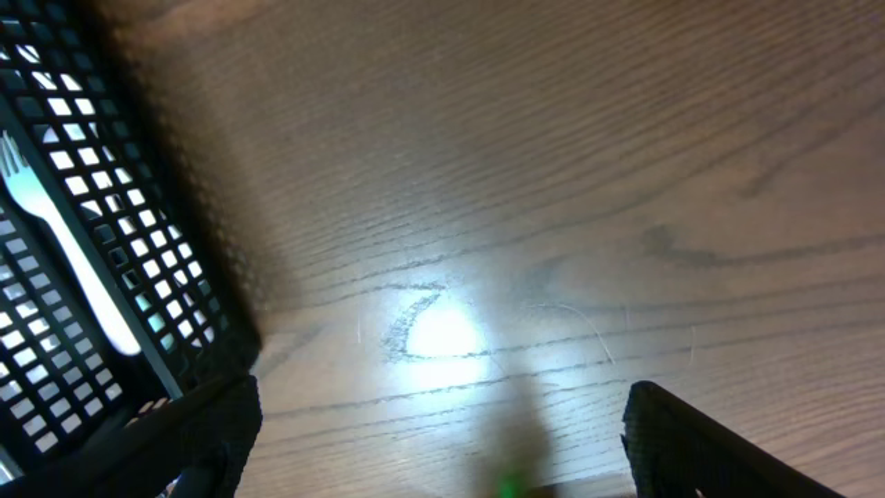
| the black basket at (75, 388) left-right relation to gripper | left |
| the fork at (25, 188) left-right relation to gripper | left |
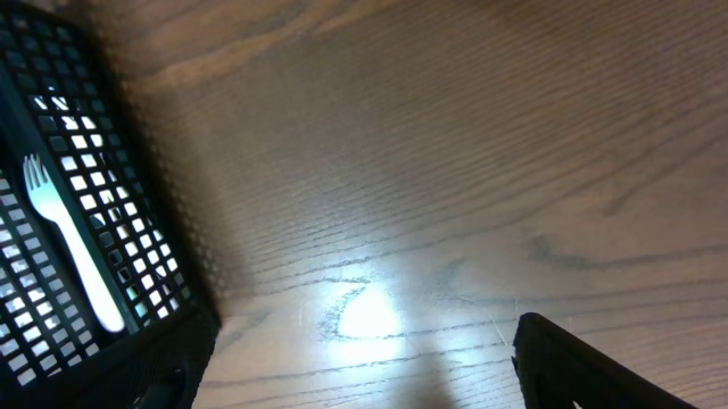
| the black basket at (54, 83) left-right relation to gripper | left |
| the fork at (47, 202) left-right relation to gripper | left |
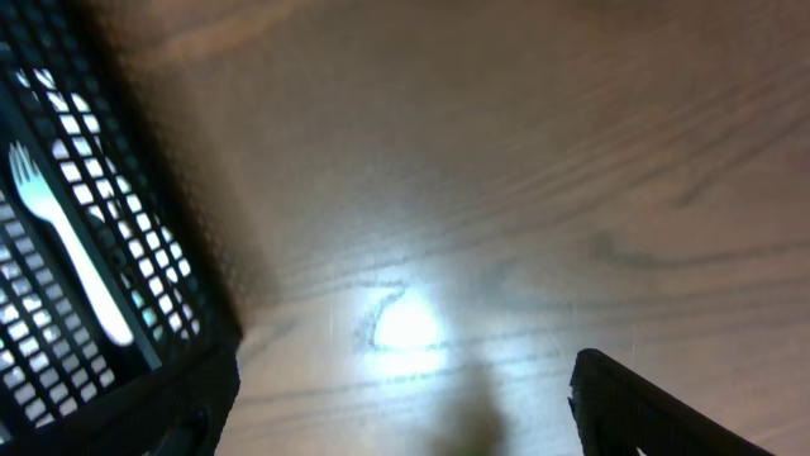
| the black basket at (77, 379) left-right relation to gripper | left |
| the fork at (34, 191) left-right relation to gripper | left |
